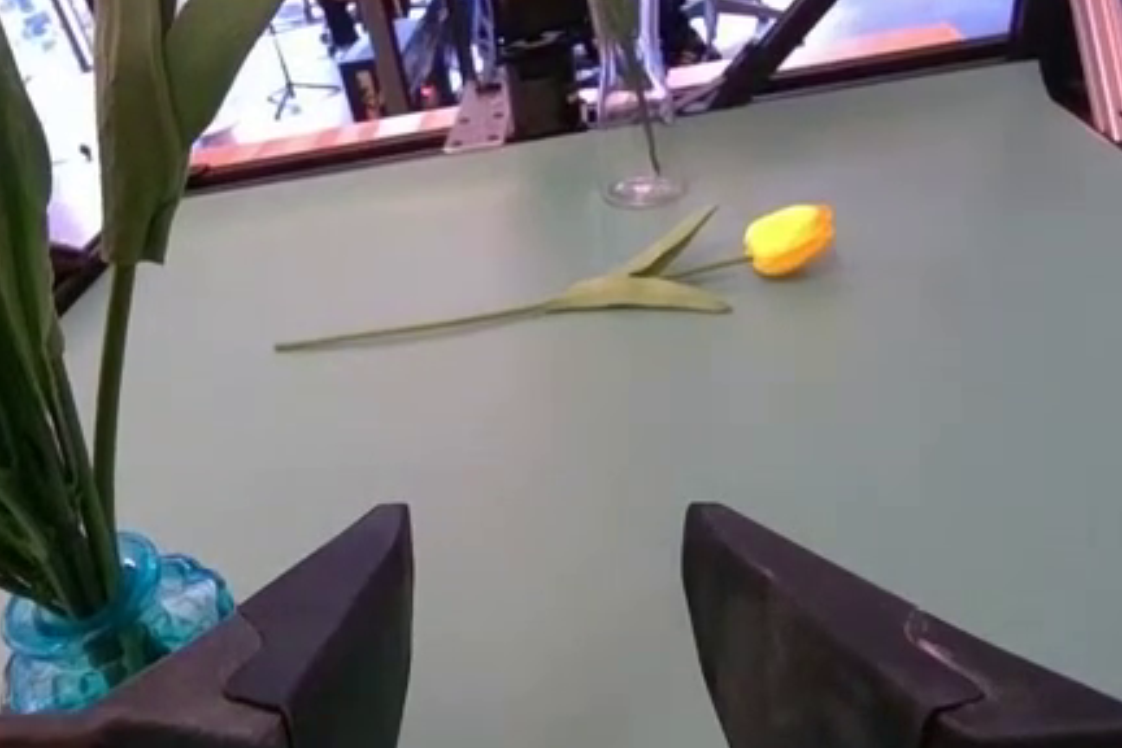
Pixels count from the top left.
Operator: Let me know whether the yellow tulip seen at <790, 240> exceeds 7 centimeters in width. Answer yes or no.
Robot: No
